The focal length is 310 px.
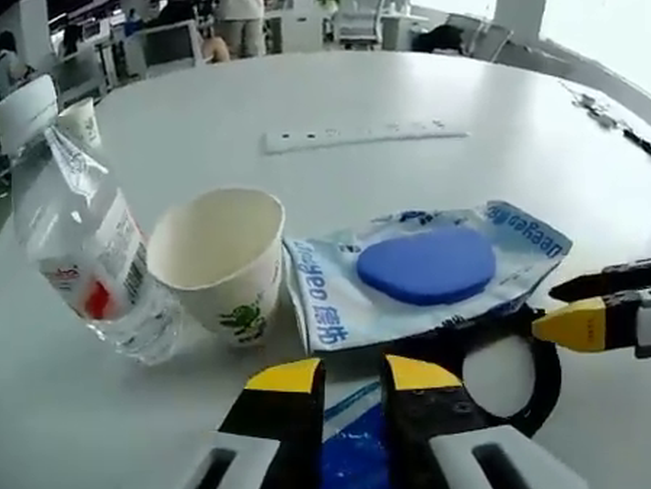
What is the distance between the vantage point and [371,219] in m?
0.264

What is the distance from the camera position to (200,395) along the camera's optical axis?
6.37 inches

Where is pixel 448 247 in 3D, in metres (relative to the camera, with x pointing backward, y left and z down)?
(-0.228, -0.097, 0.003)

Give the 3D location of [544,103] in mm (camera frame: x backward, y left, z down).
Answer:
(-584, -566, -361)

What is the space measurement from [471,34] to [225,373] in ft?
8.682

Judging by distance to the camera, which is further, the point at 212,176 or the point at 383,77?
the point at 383,77

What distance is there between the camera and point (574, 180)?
1.087 ft

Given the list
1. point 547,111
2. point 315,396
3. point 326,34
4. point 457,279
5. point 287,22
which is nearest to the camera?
point 315,396

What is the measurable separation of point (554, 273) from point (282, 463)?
10.67 inches

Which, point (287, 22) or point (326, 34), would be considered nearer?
point (287, 22)

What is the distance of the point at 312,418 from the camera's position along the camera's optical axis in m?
0.080

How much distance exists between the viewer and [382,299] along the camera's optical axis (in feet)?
0.649

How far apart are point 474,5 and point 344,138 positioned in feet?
10.840

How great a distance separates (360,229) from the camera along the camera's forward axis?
252 millimetres

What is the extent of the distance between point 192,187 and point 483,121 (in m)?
0.462

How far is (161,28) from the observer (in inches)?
52.36

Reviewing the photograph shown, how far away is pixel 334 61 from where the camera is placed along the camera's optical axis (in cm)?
68.7
